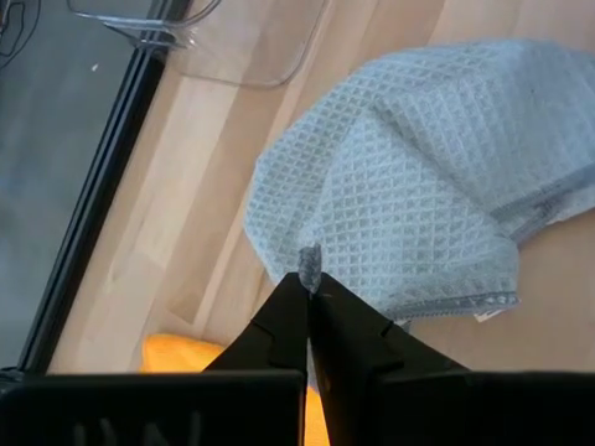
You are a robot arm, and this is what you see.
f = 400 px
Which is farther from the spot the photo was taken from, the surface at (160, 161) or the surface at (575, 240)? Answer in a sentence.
The surface at (160, 161) lies farther out.
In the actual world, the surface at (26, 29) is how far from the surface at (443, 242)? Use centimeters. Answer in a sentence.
The distance is about 294.8 centimeters.
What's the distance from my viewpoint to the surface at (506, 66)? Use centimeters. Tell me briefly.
Close to 21.1 centimeters.
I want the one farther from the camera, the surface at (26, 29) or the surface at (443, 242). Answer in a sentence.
It would be the surface at (26, 29).
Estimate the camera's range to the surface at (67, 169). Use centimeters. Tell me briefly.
Depth: 186.8 centimeters.
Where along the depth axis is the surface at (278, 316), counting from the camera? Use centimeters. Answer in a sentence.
The depth is 7.8 centimeters.
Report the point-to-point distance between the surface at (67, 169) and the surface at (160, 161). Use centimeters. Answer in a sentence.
My estimate is 181.1 centimeters.
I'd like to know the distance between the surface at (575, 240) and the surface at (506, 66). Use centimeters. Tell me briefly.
Roughly 9.9 centimeters.
